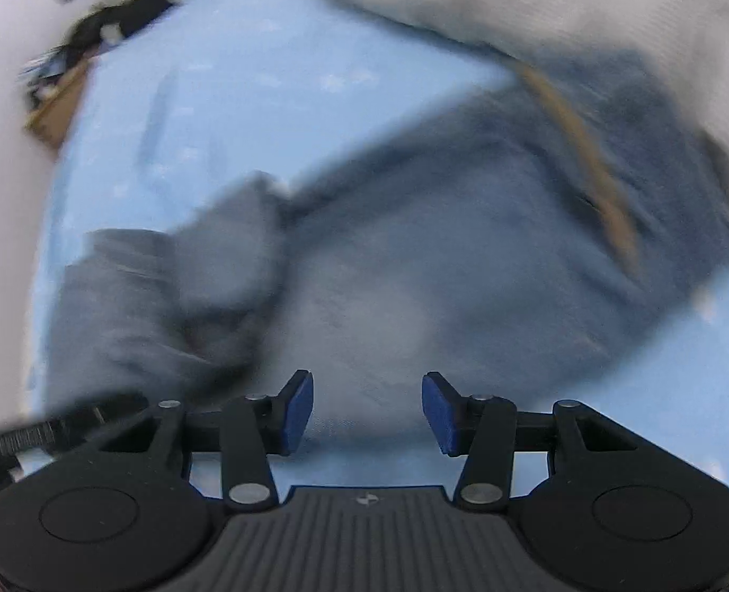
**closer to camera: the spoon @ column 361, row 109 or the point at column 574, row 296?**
Not found.

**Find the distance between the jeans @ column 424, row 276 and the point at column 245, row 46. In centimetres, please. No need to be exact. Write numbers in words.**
Fifty-five centimetres.

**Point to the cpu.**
Not in the image.

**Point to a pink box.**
Not in the image.

